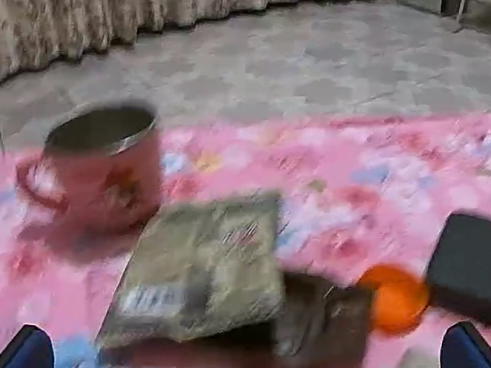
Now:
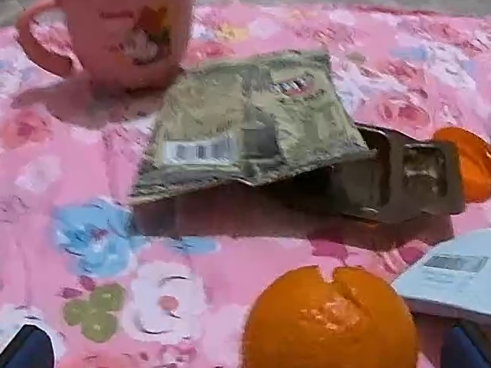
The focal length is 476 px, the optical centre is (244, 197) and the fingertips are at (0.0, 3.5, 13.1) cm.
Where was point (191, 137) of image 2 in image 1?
[149, 285]
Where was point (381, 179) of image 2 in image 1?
[307, 320]
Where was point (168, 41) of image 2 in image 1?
[139, 191]
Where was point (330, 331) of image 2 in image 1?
out of view
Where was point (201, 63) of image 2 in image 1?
[172, 201]
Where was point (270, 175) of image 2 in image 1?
[196, 331]
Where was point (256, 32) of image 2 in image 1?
[229, 161]
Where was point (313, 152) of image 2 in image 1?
[237, 308]
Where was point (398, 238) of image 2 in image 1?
out of view
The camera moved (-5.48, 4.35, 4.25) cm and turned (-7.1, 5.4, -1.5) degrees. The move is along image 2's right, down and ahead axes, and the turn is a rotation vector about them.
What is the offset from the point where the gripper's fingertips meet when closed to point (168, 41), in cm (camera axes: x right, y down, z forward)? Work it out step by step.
Same point in image 1: (139, 191)
Lens distortion: too large to triangulate
Depth: about 25.0 cm
Right of the camera: about -4.2 cm
Down from the camera: about -8.6 cm
Offset = (right, down, depth) - fingertips = (-4.2, -8.6, 25.0) - (0.0, 3.5, 13.1) = (-4.2, -12.1, 11.9) cm
Is that point where the fingertips would close? no
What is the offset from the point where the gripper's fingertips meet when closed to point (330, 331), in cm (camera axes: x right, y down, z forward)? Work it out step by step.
Same point in image 1: out of view, so can't triangulate
Depth: about 11.7 cm
Right of the camera = (x - centre x) * depth / focal length = (330 - 244) * 11.7 / 476 = 2.1 cm
Down from the camera = (y - centre y) * depth / focal length = (331 - 197) * 11.7 / 476 = 3.3 cm
Offset = (right, down, depth) - fingertips = (2.1, 3.3, 11.7) - (0.0, 3.5, 13.1) = (2.1, -0.2, -1.4) cm
Is that point where the fingertips would close? maybe
